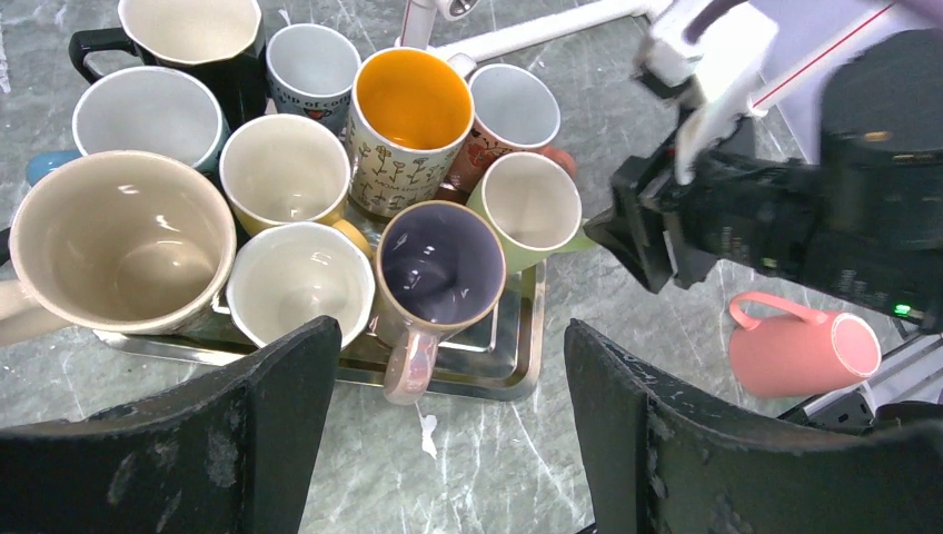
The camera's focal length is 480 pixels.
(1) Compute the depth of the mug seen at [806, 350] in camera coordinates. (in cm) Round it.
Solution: approx. 43 centimetres
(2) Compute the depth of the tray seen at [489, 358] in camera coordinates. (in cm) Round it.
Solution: approx. 42 centimetres
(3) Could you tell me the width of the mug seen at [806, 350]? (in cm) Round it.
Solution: approx. 9 centimetres
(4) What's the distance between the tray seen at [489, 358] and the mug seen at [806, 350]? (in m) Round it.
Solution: approx. 0.29 metres
